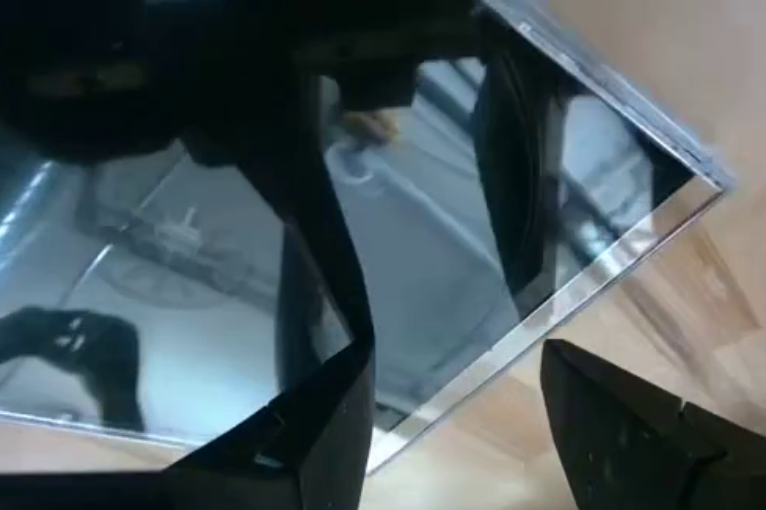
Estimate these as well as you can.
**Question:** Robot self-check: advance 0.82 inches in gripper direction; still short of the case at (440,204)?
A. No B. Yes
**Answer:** A.

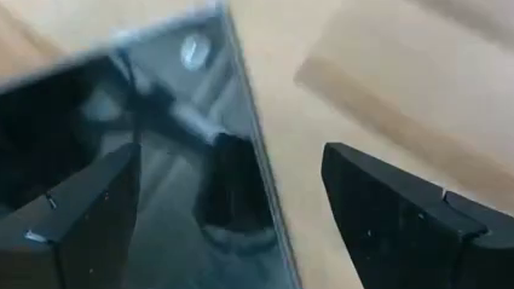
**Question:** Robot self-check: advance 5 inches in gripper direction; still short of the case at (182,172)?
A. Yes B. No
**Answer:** B.

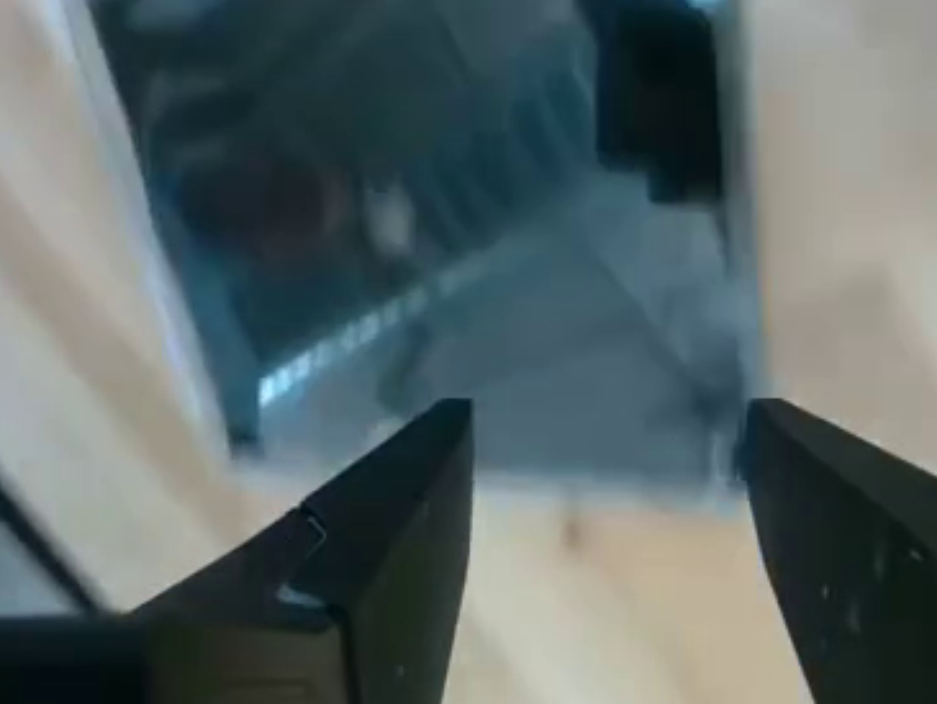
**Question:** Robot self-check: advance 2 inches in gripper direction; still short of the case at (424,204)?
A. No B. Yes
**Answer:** B.

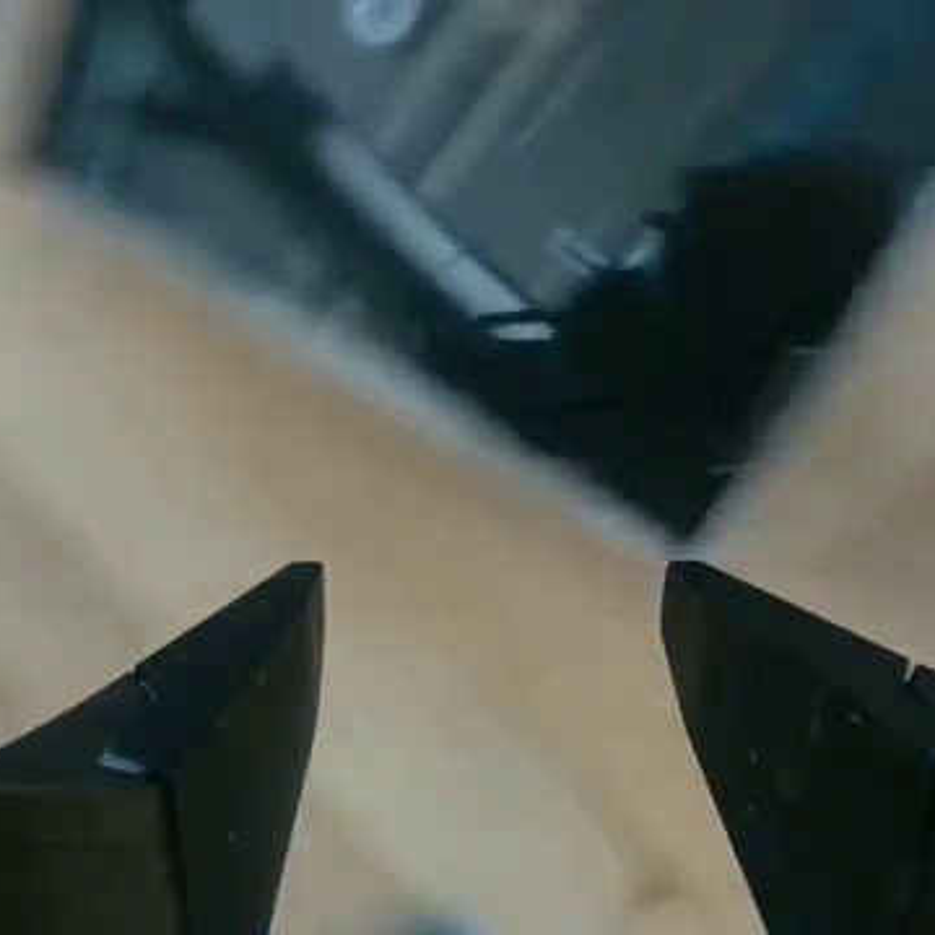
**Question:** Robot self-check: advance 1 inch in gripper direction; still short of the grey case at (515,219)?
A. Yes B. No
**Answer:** A.

